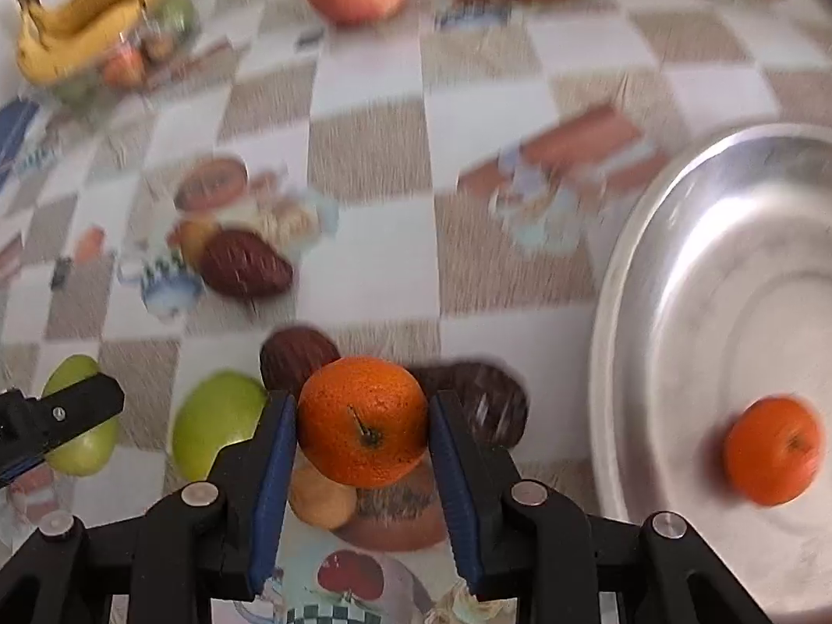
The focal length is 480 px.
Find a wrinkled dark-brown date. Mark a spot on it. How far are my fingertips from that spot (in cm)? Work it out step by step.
Where the fingertips would meet: at (360, 413), depth ≈ 12.9 cm
Wrinkled dark-brown date: at (240, 264), depth ≈ 20.6 cm
Forward = object depth - fingertip depth = 20.6 - 12.9 = 7.7 cm
Right of the fingertips ≈ -5.2 cm
Down from the fingertips ≈ -4.4 cm
Distance = sqrt(forward^2 + right^2 + down^2) = sqrt(7.7^2 + (-5.2)^2 + (-4.4)^2) = 10.3 cm
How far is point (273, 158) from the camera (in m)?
0.256
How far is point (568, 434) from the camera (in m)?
0.154
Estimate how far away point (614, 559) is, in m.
0.064
